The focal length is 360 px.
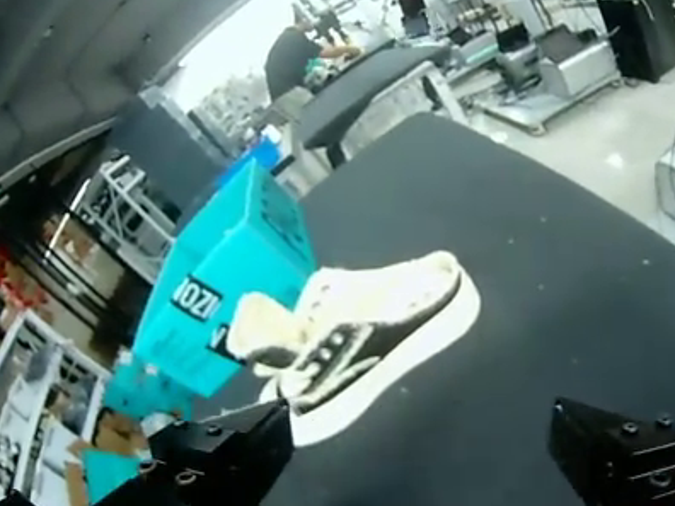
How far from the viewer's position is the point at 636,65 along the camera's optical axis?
134.1 centimetres

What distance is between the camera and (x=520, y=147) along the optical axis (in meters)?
1.678

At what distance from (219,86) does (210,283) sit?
5.419 metres

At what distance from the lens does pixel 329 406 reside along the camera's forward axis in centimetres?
31.9

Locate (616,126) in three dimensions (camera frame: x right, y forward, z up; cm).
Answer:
(131.0, 129.9, 66.8)

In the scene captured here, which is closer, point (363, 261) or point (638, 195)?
point (363, 261)

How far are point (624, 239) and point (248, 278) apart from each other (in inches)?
17.56

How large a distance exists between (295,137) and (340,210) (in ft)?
3.878

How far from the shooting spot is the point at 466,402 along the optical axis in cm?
26.3

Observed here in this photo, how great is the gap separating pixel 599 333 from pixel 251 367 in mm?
469

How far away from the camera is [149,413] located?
186.9cm

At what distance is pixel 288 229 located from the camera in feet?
1.960

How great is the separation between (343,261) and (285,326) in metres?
0.220

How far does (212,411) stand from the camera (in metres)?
0.523

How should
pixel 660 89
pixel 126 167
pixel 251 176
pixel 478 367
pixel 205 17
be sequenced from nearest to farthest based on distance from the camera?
pixel 478 367
pixel 251 176
pixel 660 89
pixel 126 167
pixel 205 17

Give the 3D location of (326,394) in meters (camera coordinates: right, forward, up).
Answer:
(-0.014, 0.311, -0.127)

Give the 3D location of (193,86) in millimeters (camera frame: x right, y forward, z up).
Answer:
(-2328, 4817, 2531)

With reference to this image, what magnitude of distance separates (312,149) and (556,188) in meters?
1.156

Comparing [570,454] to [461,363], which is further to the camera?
[461,363]

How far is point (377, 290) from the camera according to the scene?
35.2cm

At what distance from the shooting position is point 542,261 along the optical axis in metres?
0.301

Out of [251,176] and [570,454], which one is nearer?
[570,454]

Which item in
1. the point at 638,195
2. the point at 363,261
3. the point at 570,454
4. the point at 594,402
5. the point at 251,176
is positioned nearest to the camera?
the point at 570,454
